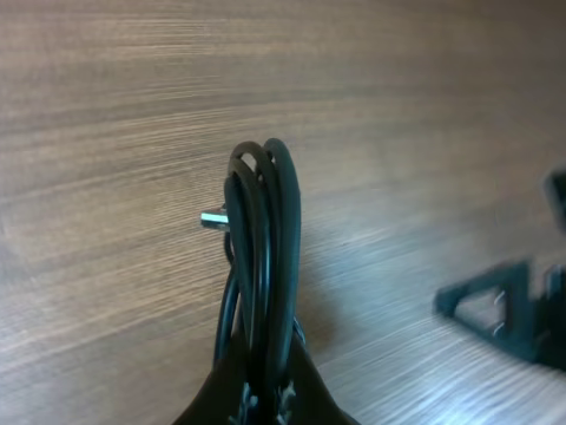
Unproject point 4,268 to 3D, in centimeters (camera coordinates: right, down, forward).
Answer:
(-17.9, 3.6, 23.6)

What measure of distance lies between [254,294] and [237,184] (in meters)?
0.028

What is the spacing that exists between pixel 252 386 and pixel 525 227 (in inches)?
19.32

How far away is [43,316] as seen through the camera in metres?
0.238

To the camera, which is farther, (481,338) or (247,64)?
(247,64)

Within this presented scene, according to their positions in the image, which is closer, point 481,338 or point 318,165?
point 481,338

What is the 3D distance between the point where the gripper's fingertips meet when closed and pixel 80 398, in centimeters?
20.6

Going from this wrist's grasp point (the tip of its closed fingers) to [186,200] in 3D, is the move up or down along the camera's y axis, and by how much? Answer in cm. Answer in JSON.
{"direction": "up", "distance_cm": 4.4}

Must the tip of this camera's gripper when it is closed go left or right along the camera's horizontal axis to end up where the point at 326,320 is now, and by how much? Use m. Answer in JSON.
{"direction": "right", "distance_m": 0.041}

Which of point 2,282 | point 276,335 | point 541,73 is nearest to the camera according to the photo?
point 276,335

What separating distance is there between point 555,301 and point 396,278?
0.136 m

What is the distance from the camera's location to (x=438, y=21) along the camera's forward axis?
500 mm

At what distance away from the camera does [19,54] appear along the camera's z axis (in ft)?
0.893

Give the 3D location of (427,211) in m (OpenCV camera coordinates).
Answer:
(0.150, -0.001, 0.405)

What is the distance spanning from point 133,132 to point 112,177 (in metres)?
0.041

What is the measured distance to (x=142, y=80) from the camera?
30.8 centimetres

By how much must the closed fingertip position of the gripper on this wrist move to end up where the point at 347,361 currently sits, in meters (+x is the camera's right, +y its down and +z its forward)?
(0.058, 0.091, 0.227)

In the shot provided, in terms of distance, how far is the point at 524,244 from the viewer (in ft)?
1.502

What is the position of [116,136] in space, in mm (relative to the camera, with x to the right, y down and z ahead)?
(-128, -58, 288)

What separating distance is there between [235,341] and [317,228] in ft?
0.865

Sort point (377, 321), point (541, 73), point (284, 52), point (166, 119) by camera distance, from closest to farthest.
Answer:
point (166, 119)
point (377, 321)
point (284, 52)
point (541, 73)

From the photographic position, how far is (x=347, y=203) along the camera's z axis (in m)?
0.364

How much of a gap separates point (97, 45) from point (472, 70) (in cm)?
44.7

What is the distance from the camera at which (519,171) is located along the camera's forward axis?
1.612ft

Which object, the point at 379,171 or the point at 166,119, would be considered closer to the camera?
the point at 166,119

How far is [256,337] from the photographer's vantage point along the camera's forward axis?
3.18 inches

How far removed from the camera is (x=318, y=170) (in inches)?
14.15
